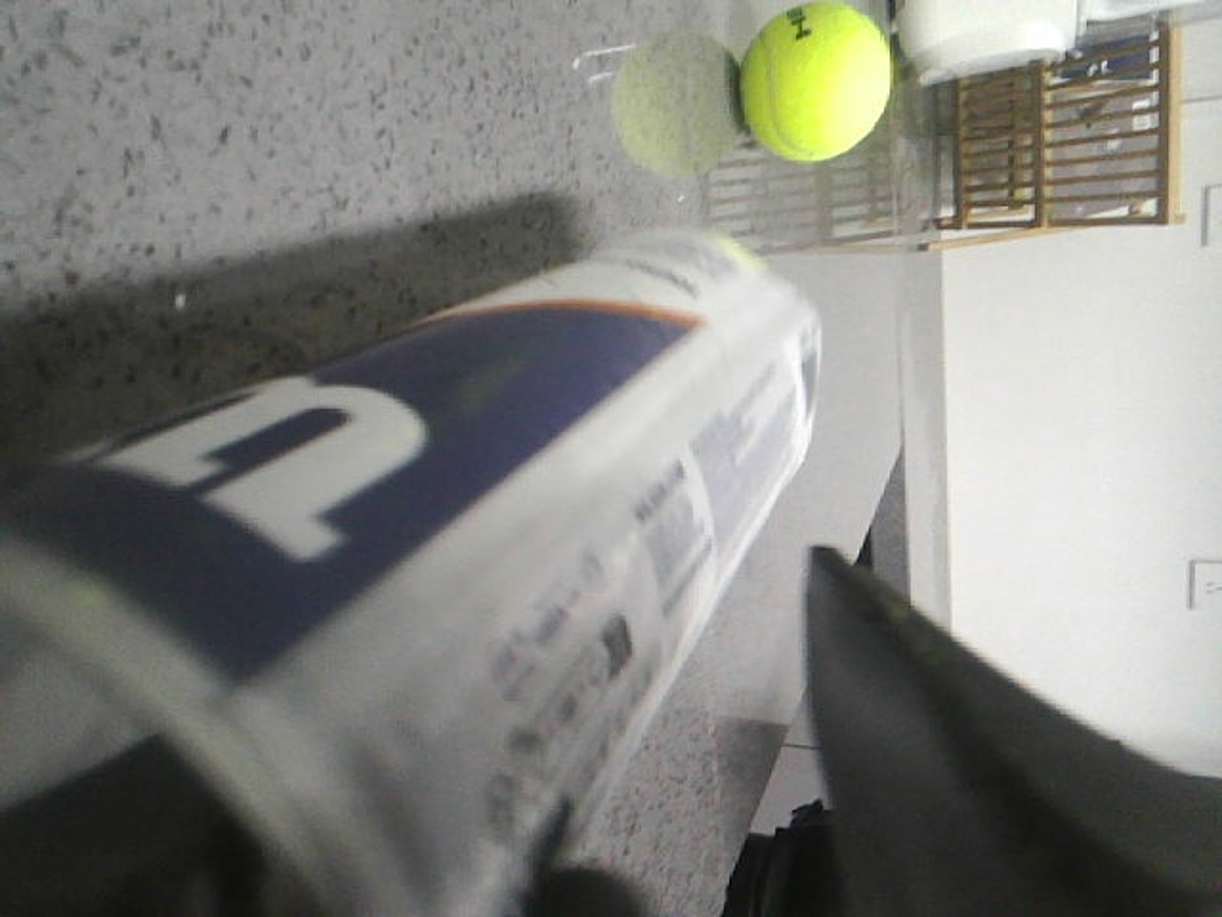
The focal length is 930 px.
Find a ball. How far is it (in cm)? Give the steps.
Pixel: (816, 65)
Edges: (741, 82), (890, 82)
Span in the image = 890 - 741 = 149 px
Physical span ≈ 6.4 cm
Distance = focal length * physical span / span in the image = 930 * 6.4 / 149 = 39.9 cm
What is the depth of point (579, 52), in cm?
26.1
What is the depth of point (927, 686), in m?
0.087
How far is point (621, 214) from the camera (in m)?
0.289
